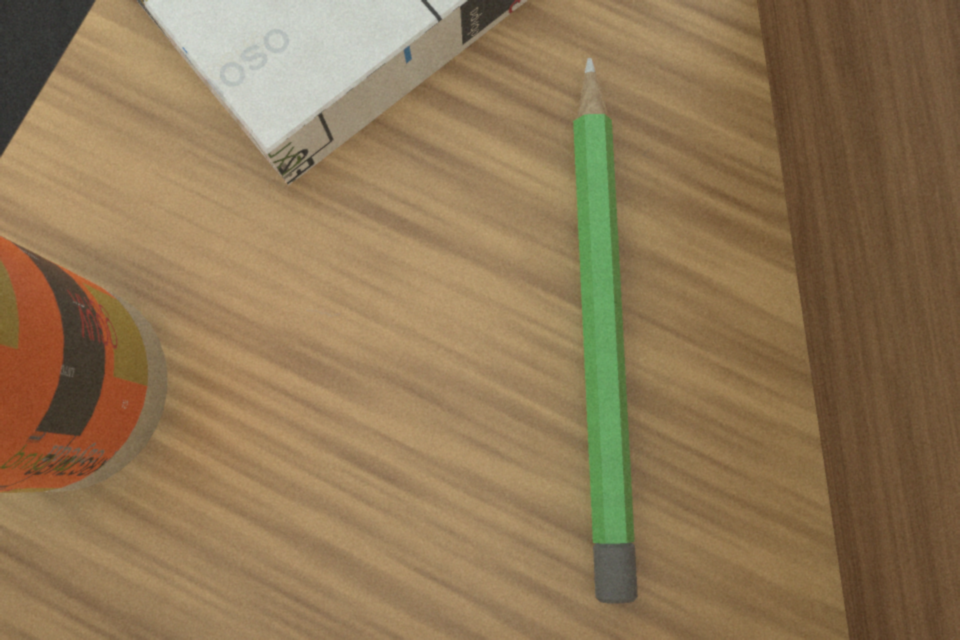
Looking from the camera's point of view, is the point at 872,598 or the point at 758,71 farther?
the point at 758,71

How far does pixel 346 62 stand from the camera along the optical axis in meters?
0.239

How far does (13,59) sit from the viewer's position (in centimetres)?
81.1

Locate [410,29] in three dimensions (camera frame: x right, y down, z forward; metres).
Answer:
(-0.017, -0.073, 0.241)

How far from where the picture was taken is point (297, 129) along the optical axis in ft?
0.778

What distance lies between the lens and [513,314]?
256 mm

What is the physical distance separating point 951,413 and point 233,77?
17.9 centimetres

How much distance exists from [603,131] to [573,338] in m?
0.055

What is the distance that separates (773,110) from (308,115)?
12.6 centimetres

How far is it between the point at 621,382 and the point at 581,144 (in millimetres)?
64

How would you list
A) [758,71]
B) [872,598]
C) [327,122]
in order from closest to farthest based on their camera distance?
[872,598]
[327,122]
[758,71]

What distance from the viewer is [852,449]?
0.228 metres

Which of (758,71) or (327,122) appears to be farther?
(758,71)

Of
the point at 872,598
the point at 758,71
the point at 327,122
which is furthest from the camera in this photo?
the point at 758,71

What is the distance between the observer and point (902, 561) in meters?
0.206

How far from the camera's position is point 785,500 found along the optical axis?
0.247 m

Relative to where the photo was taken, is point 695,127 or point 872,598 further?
point 695,127

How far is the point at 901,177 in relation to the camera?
0.191m

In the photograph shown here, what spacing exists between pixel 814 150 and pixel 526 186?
0.074 meters

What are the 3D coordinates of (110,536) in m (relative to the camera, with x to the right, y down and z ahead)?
(-0.095, 0.056, 0.247)

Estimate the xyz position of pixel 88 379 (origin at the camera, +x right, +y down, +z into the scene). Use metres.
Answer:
(-0.083, 0.013, 0.204)

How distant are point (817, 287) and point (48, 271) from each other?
180mm

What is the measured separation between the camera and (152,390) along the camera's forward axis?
242 mm
